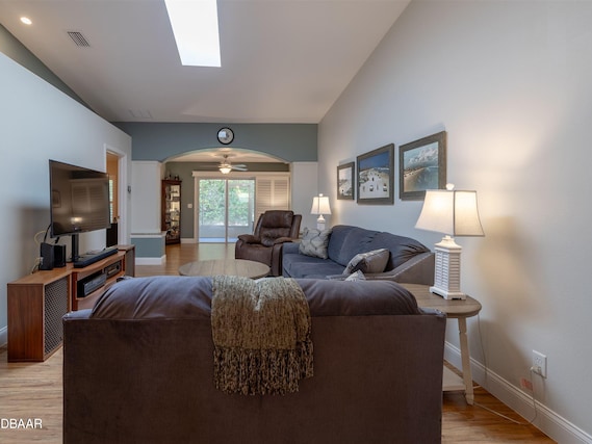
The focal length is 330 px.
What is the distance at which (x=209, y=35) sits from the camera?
154 inches

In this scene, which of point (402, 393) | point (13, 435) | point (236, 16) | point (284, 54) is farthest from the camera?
point (284, 54)

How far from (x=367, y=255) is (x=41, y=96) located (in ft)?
11.3

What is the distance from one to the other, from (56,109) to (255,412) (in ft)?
12.5

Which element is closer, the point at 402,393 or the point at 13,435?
the point at 402,393

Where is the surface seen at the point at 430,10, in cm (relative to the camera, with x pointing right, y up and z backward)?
(110, 174, -272)

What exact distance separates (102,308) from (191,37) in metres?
3.84

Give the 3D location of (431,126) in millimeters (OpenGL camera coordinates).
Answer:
(1104, 782, -2702)

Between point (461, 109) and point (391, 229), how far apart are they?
142 centimetres

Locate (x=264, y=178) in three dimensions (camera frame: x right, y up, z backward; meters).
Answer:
(-0.90, 1.25, -9.39)

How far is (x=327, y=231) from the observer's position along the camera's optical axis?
4358 mm

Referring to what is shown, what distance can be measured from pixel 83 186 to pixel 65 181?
355mm

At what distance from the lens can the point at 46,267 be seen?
9.15 feet

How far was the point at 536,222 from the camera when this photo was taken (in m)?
1.74

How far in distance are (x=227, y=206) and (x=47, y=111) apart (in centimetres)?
630

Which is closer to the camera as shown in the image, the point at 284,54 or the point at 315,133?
the point at 284,54

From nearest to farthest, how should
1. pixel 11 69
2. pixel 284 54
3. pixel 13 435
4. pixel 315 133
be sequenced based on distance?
pixel 13 435
pixel 11 69
pixel 284 54
pixel 315 133

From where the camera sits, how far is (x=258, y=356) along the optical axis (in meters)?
1.10

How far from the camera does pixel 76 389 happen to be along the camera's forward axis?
1.12 metres

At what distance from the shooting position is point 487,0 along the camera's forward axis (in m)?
2.06

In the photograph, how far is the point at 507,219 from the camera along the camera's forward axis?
6.35ft

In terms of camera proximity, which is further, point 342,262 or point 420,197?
point 342,262

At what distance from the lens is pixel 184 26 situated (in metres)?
3.85
